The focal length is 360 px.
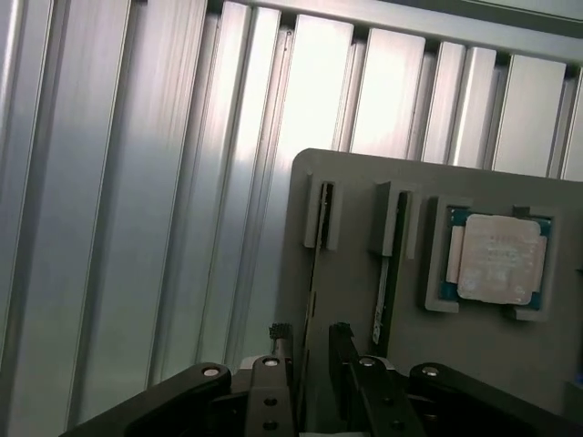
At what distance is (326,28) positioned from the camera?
7.53 inches

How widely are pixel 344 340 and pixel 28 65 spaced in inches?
8.30

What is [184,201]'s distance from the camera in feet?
0.629

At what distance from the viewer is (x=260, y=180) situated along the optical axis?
0.192 m

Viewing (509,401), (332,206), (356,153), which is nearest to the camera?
(509,401)

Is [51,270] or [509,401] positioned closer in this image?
[509,401]

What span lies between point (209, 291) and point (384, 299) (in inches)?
3.60

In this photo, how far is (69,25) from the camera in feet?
0.617

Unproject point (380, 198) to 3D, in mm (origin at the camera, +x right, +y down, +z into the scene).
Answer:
(45, -12, 179)

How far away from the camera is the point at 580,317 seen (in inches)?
7.49

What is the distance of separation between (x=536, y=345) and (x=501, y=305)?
30 millimetres

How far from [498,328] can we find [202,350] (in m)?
0.159

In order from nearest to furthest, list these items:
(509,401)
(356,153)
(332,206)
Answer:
(509,401) → (332,206) → (356,153)

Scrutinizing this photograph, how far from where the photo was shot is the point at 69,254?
19.0cm

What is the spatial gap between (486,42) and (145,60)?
0.185 meters

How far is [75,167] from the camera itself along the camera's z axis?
0.621 feet

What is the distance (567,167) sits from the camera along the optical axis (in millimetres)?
196

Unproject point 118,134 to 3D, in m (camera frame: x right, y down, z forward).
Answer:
(-0.091, -0.047, 0.190)

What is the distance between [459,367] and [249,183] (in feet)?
0.488

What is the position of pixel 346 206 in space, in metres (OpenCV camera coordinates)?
(0.029, -0.009, 0.186)

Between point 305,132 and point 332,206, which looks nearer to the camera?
point 332,206

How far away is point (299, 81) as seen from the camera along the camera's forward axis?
0.628 ft

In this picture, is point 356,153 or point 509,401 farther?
point 356,153
